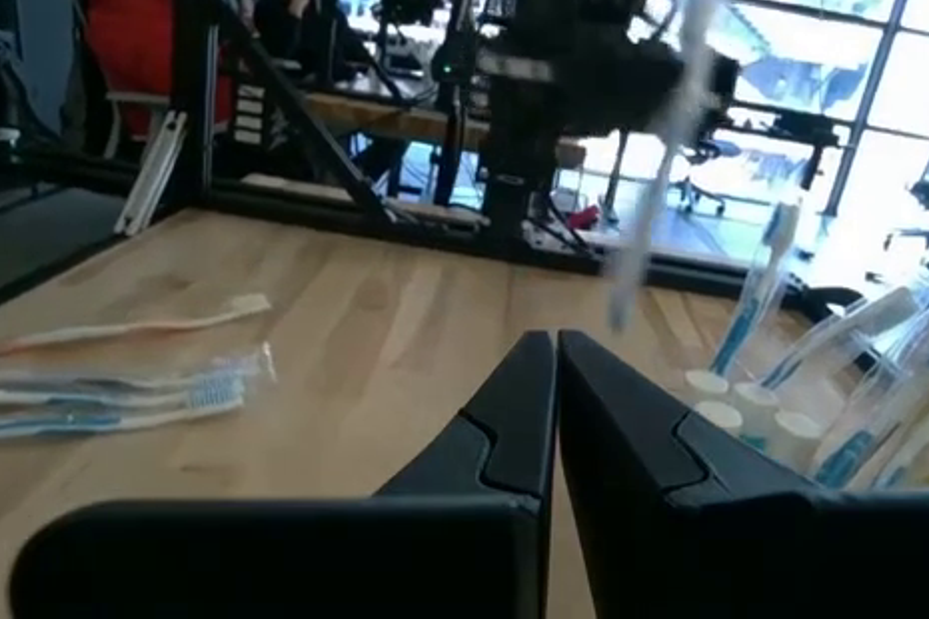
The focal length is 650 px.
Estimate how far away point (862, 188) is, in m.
4.40
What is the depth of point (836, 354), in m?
0.34
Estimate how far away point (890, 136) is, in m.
4.28
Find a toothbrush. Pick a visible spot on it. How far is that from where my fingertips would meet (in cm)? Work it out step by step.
Where the fingertips would meet: at (566, 363), depth ≈ 10.9 cm
Toothbrush: at (896, 306), depth ≈ 33.8 cm
Ahead = object depth - fingertip depth = 33.8 - 10.9 = 22.9 cm
Right of the fingertips ≈ 19.6 cm
Down from the fingertips ≈ 1.0 cm
Distance = sqrt(ahead^2 + right^2 + down^2) = sqrt(22.9^2 + 19.6^2 + 1.0^2) = 30.2 cm
